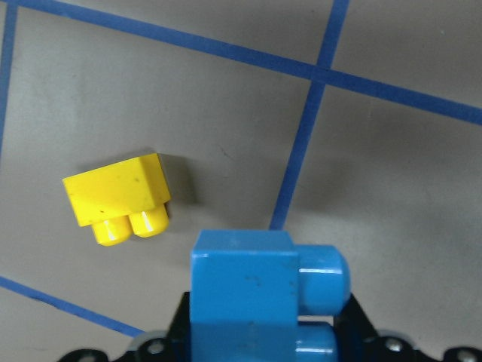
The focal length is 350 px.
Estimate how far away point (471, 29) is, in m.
0.217
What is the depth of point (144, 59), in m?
0.256
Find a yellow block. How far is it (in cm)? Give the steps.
Position in the image: (119, 197)
Opposite edges: (76, 216), (168, 189)
Span in the image = √((168 - 76)² + (216 - 189)²) = 96 px
Physical span ≈ 6.8 cm
Depth = focal length × physical span / span in the image = 350 × 6.8 / 96 = 24.8 cm
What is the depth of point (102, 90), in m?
0.266
